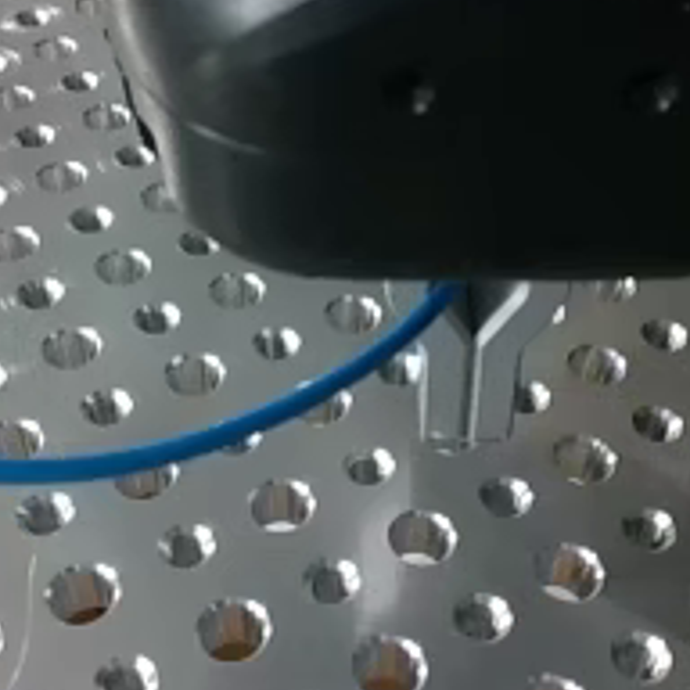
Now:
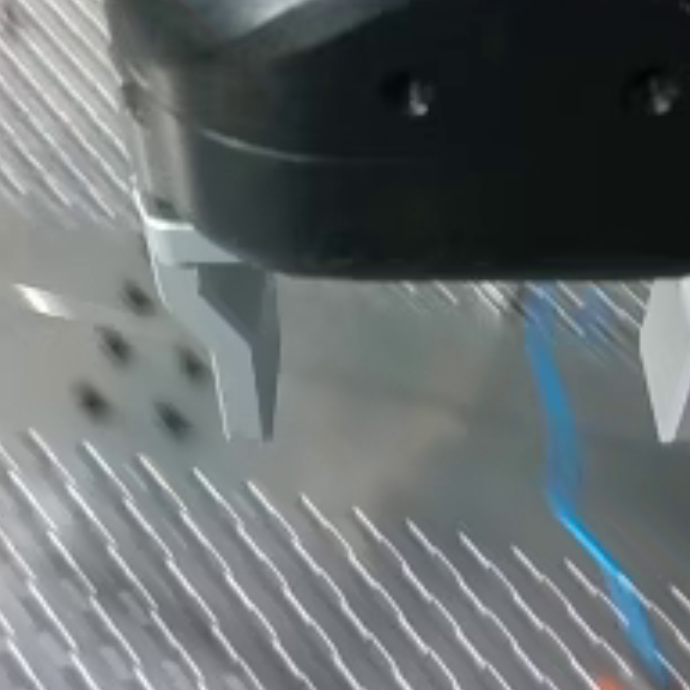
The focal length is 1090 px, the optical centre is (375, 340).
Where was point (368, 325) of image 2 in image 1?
out of view
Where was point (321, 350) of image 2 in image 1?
out of view
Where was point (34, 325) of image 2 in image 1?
out of view
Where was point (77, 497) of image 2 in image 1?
out of view
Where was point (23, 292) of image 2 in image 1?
out of view
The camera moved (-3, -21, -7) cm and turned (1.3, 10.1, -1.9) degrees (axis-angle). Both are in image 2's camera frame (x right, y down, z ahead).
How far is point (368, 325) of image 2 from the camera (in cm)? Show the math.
Same point in image 1: out of view, so can't triangulate
Depth: about 47.5 cm
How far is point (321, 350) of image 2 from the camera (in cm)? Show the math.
Same point in image 1: out of view, so can't triangulate
Depth: about 45.8 cm
